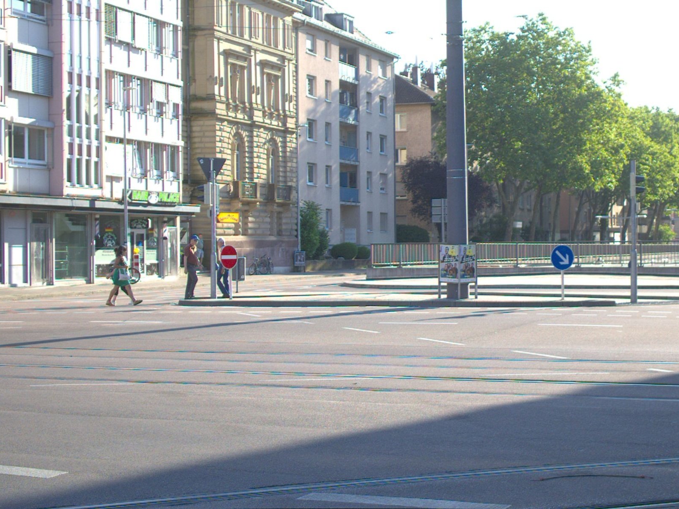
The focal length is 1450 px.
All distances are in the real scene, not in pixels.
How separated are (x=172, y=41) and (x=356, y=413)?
5969 cm

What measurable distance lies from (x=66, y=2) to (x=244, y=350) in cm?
4300

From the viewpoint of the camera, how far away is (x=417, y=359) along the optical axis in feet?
63.8

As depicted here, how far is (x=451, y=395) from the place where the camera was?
47.9 ft

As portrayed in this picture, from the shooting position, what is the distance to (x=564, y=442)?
11115 mm

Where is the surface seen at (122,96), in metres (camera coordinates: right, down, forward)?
(-9.84, -7.13, 66.02)

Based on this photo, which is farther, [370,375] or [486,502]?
[370,375]

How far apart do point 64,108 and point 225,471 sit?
53.4m

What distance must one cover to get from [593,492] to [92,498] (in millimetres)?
3030

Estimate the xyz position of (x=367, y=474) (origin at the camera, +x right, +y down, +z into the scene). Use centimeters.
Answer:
(19, 144, 961)

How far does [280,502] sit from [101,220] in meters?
56.8

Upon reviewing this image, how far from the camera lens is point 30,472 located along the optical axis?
31.4 ft

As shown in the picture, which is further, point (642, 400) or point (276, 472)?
point (642, 400)

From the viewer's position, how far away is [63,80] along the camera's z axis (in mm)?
61082

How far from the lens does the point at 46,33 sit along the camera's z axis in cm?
6015

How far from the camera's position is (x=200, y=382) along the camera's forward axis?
637 inches

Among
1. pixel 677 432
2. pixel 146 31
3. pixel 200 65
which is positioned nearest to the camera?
pixel 677 432

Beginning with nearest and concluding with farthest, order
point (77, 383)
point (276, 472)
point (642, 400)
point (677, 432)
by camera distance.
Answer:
point (276, 472) → point (677, 432) → point (642, 400) → point (77, 383)

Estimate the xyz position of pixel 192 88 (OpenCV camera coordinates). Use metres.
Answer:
(-7.29, -8.16, 71.91)

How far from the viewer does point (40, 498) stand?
28.5 ft

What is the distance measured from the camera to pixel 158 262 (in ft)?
228

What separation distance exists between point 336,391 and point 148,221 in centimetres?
5340

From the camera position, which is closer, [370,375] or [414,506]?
[414,506]
